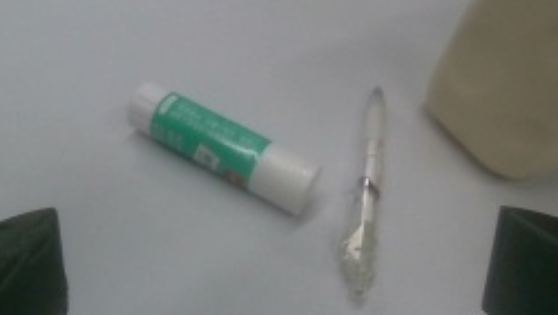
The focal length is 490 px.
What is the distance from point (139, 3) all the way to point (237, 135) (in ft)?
0.545

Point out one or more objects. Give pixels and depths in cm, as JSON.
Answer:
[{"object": "glue stick", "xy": [224, 146], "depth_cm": 22.1}, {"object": "pen", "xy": [362, 193], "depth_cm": 23.7}]

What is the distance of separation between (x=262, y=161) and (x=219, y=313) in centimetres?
6.9

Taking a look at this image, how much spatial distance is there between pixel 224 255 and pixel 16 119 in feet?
0.426

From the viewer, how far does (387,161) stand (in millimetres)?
268

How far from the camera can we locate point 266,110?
0.917 feet

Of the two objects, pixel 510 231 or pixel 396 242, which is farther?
pixel 396 242

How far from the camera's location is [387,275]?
0.703 ft

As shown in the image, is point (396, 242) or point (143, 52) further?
point (143, 52)

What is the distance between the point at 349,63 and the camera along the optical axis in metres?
0.330

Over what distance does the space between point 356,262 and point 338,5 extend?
0.239 meters

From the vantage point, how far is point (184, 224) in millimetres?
211

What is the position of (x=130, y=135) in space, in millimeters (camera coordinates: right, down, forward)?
(-76, -11, 243)

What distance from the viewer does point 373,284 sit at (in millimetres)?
210

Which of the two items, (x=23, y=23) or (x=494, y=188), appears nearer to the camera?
(x=494, y=188)

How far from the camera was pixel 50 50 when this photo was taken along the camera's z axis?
0.280 meters

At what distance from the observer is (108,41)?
11.71 inches

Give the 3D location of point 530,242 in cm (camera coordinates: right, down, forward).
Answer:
(4.2, 1.5, 8.6)
